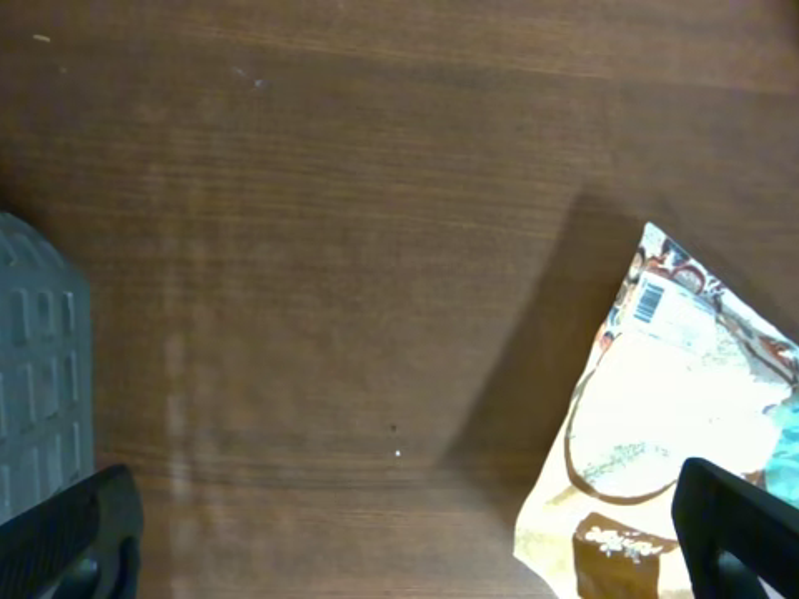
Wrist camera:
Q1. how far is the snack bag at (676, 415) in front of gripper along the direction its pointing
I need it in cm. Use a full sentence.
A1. Only counting the approach direction, the snack bag at (676, 415) is forward of the fingertip plane by 18.8 cm.

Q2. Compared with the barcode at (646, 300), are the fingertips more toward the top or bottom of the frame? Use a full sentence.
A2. The fingertips are closer to the bottom edge than the barcode at (646, 300).

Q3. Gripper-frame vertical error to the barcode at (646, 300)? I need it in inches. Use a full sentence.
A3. The up/down offset of the barcode at (646, 300) from the tool axis, in the tool frame, is 2.7 in down.

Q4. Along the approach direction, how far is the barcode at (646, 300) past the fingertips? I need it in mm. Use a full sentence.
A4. Along the tool axis, the barcode at (646, 300) sits beyond the tool tip by 218 mm.

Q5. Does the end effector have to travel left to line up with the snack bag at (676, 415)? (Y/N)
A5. N

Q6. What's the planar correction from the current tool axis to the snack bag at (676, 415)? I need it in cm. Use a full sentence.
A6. The alignment correction needed for the snack bag at (676, 415) in the gripper's frame is 15.9 cm to the right and 13.1 cm down.

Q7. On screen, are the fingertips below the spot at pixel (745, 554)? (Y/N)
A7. N.

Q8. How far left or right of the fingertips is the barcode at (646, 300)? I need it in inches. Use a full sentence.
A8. To be in line with the barcode at (646, 300), the fingertips should slide 5.5 in to the right.

